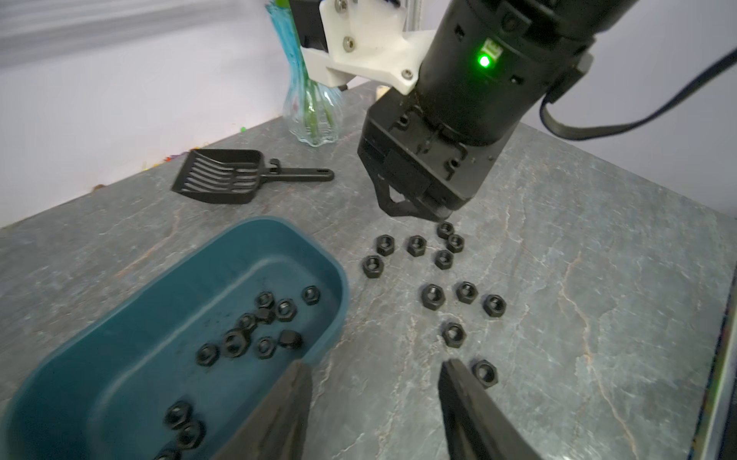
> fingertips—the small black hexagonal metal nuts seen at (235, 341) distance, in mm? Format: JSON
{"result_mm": 225}
